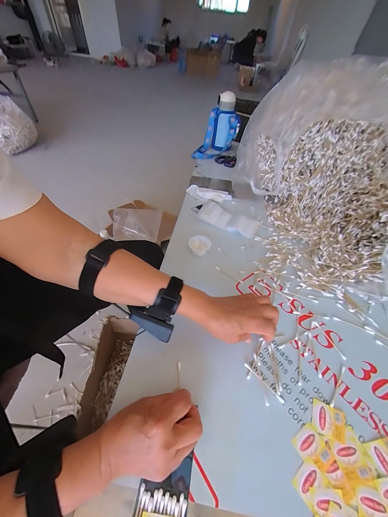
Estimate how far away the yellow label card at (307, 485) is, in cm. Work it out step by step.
Edges: (304, 461), (311, 509)
True span ≈ 6.2 cm
Span in the image = √((311 - 304)² + (509 - 461)²) = 49 px
Focal length ≈ 200 px
Distance = focal length · true span / span in the image = 200 · 6.2 / 49 = 25.3 cm
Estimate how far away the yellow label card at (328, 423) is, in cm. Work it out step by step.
Edges: (314, 399), (343, 441)
True span ≈ 7.6 cm
Span in the image = √((343 - 314)² + (441 - 399)²) = 51 px
Distance = focal length · true span / span in the image = 200 · 7.6 / 51 = 29.8 cm
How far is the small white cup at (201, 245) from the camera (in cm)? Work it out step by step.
Edges: (188, 245), (211, 245)
True span ≈ 5.7 cm
Span in the image = 211 - 188 = 23 px
Distance = focal length · true span / span in the image = 200 · 5.7 / 23 = 49.6 cm
